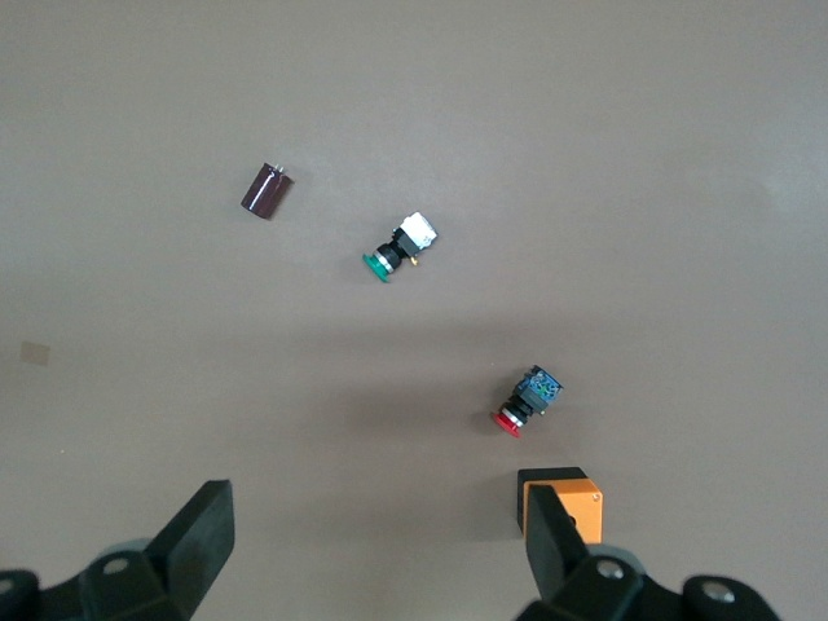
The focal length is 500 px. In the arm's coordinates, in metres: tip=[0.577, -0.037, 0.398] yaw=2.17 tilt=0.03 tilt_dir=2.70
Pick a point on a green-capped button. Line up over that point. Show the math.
Green-capped button: at (397, 250)
Going straight down, the gripper lands at: (395, 329)
Offset right in the picture ~ 0.004 m
Offset up in the picture ~ 0.088 m
Picture right, in the arm's axes = (cos(yaw), sin(yaw)) = (cos(2.17), sin(2.17)) = (-0.564, 0.826)
Picture up, in the arm's axes = (-sin(yaw), cos(yaw)) = (-0.826, -0.564)
Move = offset right * picture right + offset up * picture up = 0.004 * (-0.564, 0.826) + 0.088 * (-0.826, -0.564) = (-0.075, -0.046) m
New position = tip + move = (0.577, -0.037) + (-0.075, -0.046) = (0.502, -0.083) m
Length of the move = sqrt((-0.075)**2 + (-0.046)**2) = 0.088 m
Already lined up (within 0.02 m)? 0.088 >= 0.02, so no
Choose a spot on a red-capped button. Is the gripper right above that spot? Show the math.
Red-capped button: at (525, 400)
Going straight down, the gripper lands at: (395, 329)
Offset right in the picture ~ 0.143 m
Offset up in the picture ~ -0.077 m
Picture right, in the arm's axes = (cos(yaw), sin(yaw)) = (cos(2.17), sin(2.17)) = (-0.564, 0.826)
Picture up, in the arm's axes = (-sin(yaw), cos(yaw)) = (-0.826, -0.564)
Move = offset right * picture right + offset up * picture up = 0.143 * (-0.564, 0.826) + (-0.077) * (-0.826, -0.564) = (-0.017, 0.162) m
New position = tip + move = (0.577, -0.037) + (-0.017, 0.162) = (0.560, 0.125) m
Length of the move = sqrt((-0.017)**2 + 0.162**2) = 0.163 m
Lined up (within 0.02 m)? 0.163 >= 0.02, so no
